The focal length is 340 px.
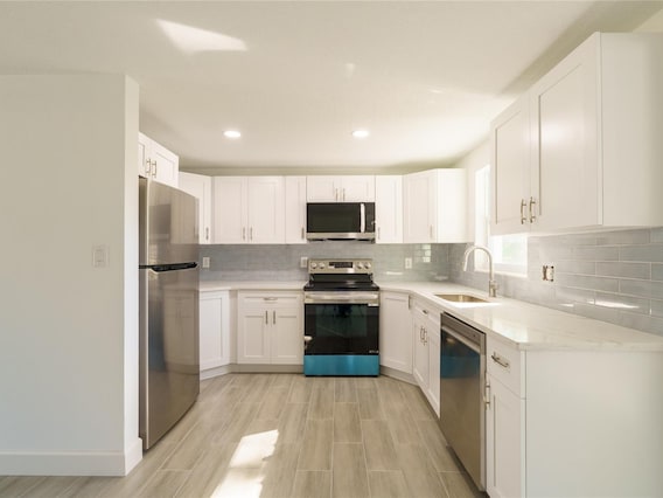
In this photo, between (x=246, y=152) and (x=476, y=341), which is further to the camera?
(x=246, y=152)

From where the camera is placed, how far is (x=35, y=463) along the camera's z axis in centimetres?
190

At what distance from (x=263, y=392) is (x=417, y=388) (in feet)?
4.59

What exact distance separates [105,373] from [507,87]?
9.32ft

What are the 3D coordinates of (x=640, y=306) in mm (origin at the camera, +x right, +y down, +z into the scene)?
(1365, 255, 1486)

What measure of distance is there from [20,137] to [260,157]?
6.32 ft

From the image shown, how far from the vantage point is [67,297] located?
1.92m

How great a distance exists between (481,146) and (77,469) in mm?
3707

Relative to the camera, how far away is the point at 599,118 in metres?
1.30

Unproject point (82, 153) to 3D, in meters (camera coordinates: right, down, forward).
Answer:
(-1.41, -0.54, 1.92)

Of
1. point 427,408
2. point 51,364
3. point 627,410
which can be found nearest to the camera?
point 627,410

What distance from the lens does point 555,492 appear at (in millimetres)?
1313

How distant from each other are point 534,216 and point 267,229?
106 inches

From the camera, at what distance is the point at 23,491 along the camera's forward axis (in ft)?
5.85

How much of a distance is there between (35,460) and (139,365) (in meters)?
0.70

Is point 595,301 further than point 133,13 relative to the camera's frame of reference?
Yes

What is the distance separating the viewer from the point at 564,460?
51.8 inches

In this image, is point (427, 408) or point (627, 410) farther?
point (427, 408)

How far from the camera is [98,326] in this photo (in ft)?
6.29

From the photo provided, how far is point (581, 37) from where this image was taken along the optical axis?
1550 mm

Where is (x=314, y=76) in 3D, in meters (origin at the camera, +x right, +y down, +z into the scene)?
(-0.09, -0.96, 1.88)

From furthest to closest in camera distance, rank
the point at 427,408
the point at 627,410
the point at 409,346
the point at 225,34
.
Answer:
the point at 409,346
the point at 427,408
the point at 225,34
the point at 627,410

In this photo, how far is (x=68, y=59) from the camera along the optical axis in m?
1.76
